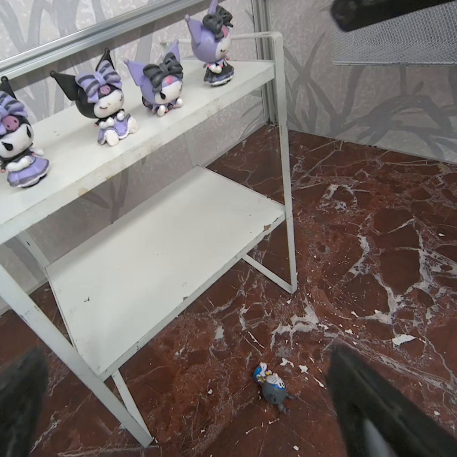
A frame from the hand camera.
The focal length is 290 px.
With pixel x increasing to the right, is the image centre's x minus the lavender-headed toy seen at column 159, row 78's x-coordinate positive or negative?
positive
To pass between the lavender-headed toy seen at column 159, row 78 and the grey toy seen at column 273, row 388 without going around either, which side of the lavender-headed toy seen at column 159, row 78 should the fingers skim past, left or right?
right
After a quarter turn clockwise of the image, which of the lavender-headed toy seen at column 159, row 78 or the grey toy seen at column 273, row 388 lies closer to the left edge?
the grey toy
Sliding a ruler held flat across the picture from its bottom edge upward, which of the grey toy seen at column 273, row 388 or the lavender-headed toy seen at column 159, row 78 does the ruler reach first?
the grey toy
